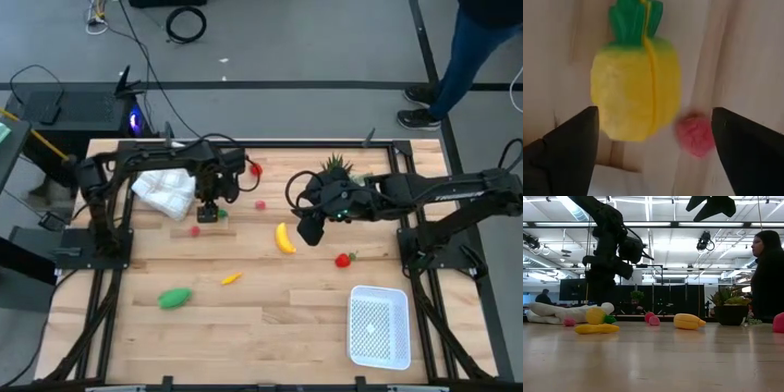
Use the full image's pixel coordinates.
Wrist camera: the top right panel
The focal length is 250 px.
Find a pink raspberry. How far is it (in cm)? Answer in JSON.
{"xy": [695, 135], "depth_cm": 16.8}
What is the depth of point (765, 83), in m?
0.176
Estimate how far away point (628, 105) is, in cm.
11.3
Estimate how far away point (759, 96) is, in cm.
18.0
